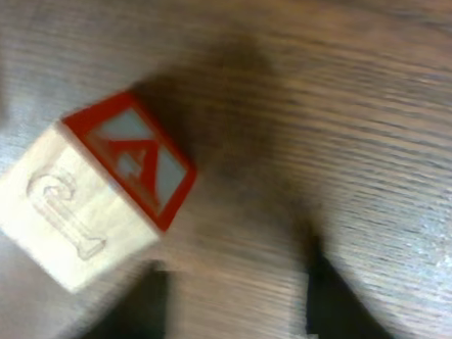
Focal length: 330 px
gripper aperture needed for the block at <85, 200>? A rough figure will do.
30 mm
What length does the block at <85, 200> have? A rough figure will do.
42 mm
How far away from the viewer does the block at <85, 200> sit? A rough figure will do.
65 mm
